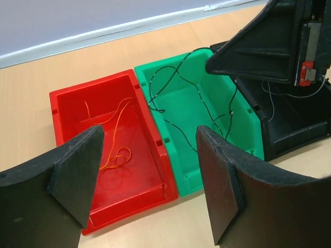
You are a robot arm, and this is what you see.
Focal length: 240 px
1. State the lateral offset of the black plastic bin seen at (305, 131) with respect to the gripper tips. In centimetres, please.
right: 20.3 cm
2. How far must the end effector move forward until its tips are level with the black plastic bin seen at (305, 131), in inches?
3.6 in
